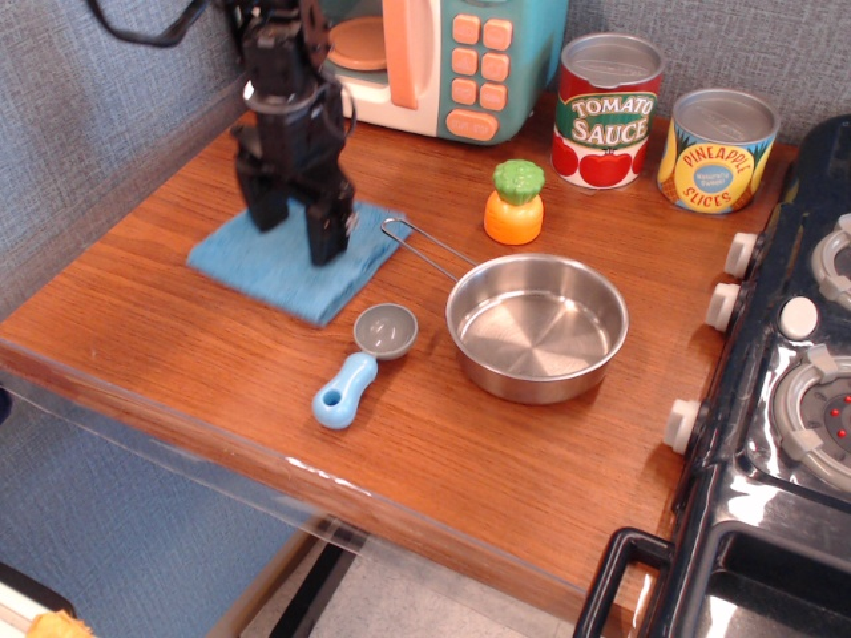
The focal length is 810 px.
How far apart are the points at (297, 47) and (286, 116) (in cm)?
3.9
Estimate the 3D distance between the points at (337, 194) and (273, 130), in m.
0.05
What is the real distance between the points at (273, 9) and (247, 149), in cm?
12.2
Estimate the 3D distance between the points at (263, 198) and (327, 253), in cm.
5.9
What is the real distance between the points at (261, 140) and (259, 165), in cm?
3.5
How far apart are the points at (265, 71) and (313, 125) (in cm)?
4.4
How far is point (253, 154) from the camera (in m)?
0.51
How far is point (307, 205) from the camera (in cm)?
49.2
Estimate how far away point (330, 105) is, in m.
0.47
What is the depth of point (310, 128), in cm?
46.8
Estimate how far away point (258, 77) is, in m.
0.44
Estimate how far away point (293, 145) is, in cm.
46.4
